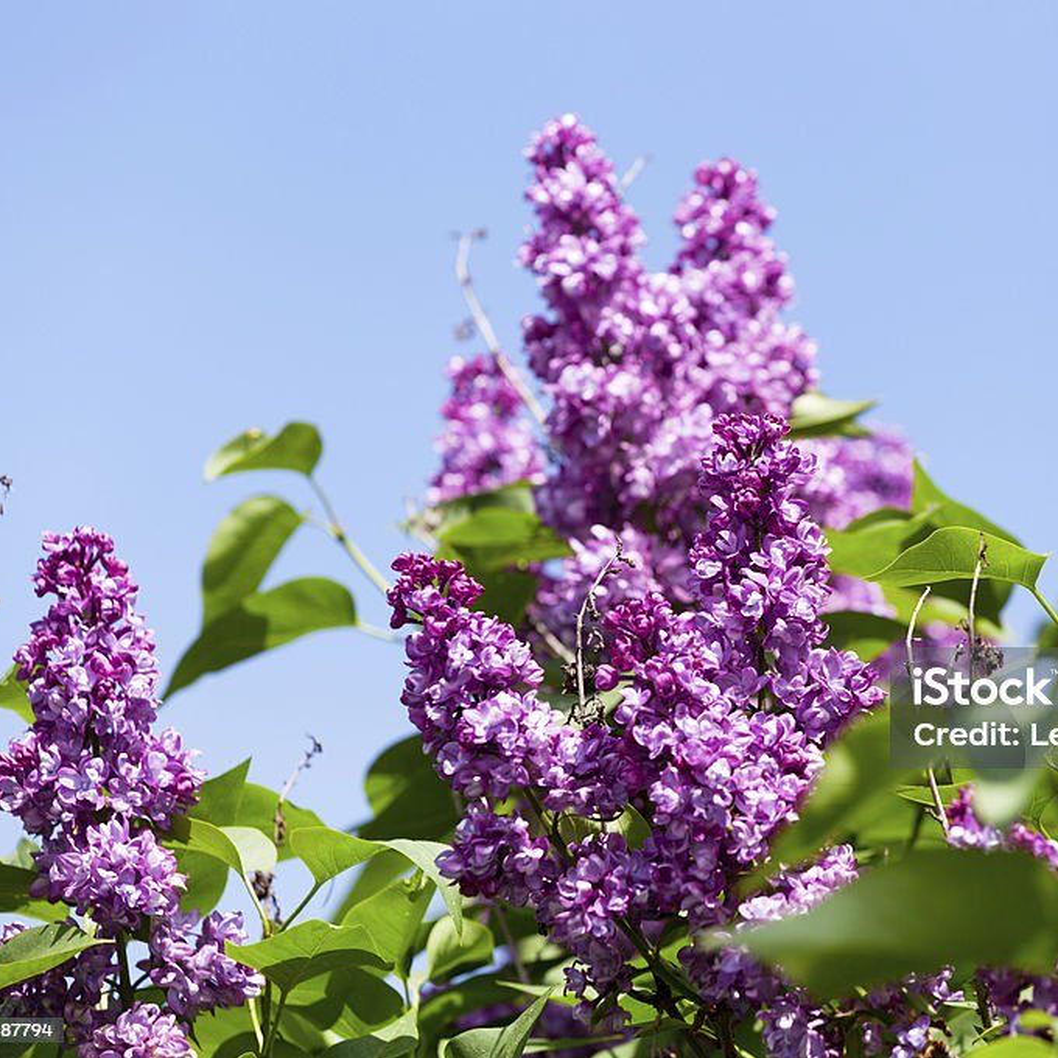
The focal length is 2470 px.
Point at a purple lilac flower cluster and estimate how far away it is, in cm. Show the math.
Position in the image: (658, 732)
Edges: (490, 893), (811, 464)
Size in pixels = √((811 − 490)² + (893 − 464)²) = 536 px
Physical size ≈ 16.2 cm
Depth = focal length × physical size / size in pixels = 2470 × 16.2 / 536 = 74.7 cm
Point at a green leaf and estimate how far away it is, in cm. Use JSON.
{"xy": [920, 923], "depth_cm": 57.3}
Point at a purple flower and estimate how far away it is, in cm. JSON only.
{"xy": [111, 814], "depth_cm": 82.7}
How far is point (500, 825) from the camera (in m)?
0.745
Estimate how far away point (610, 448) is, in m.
1.074
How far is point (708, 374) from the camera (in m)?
1.080
